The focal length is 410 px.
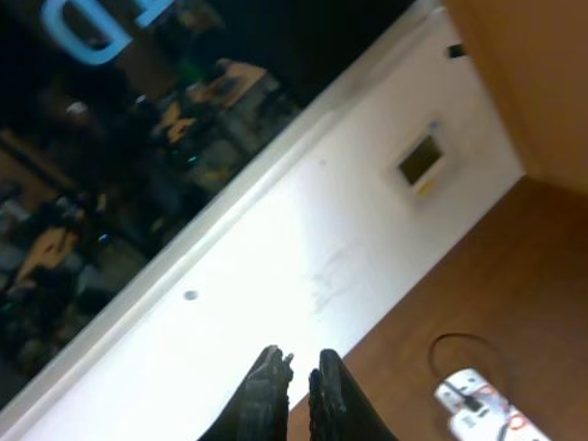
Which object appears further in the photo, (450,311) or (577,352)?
(450,311)

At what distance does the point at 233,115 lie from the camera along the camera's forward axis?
0.590m

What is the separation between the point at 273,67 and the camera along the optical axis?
58.7cm

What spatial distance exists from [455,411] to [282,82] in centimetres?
53.7

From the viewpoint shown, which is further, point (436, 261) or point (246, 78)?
point (436, 261)

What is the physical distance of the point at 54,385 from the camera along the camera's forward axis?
0.580 m

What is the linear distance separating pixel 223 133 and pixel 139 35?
0.535 ft

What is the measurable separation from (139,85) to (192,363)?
42.2 cm

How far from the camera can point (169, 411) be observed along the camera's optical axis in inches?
26.18

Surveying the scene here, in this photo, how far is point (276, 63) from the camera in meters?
0.587

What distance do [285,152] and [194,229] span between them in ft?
0.574

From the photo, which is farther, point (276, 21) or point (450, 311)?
point (450, 311)

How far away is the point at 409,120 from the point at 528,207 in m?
0.300

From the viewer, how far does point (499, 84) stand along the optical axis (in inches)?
25.50

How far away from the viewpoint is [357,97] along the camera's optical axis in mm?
606

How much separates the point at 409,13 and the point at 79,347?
0.705m

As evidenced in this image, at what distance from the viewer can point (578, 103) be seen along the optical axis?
55.0 cm

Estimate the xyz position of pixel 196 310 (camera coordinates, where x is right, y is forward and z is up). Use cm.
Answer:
(-14.8, 61.9, -13.5)

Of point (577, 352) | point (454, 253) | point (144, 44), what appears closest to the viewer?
point (144, 44)

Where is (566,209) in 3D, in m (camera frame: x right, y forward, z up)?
(0.474, 0.693, 0.019)

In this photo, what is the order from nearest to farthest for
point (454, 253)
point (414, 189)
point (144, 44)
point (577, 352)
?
point (144, 44)
point (577, 352)
point (414, 189)
point (454, 253)

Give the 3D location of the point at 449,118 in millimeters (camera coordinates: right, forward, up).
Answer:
(260, 672, 171)

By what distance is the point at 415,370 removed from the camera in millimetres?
674
